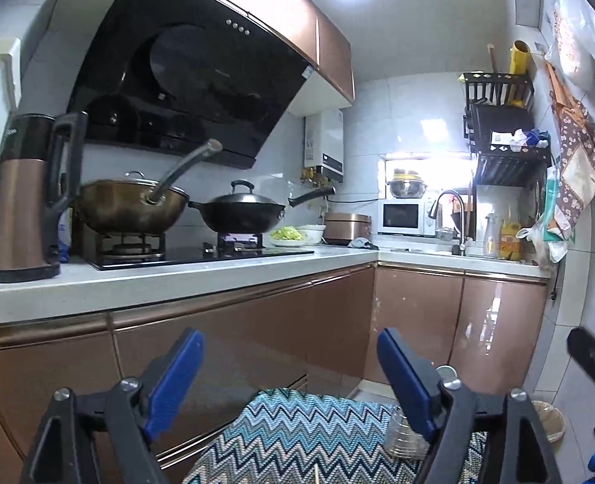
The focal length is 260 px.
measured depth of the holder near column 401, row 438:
0.345 m
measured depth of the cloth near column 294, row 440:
0.415 m
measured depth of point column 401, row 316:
1.166 m
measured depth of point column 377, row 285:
1.243 m
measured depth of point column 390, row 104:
1.707 m
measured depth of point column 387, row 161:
1.765 m
